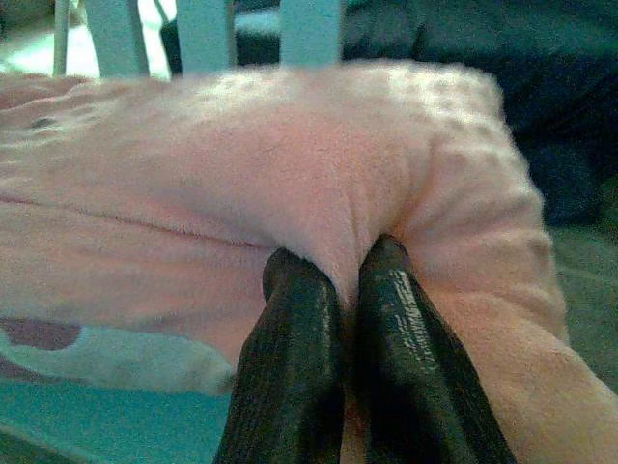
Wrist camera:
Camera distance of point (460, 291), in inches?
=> 4.1 in
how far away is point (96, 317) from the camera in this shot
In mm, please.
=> 106 mm
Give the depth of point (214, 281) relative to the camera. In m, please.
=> 0.104 m
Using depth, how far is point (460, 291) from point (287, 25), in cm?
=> 24.8 cm
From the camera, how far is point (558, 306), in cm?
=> 10.8 cm
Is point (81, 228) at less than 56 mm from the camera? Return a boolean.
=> false
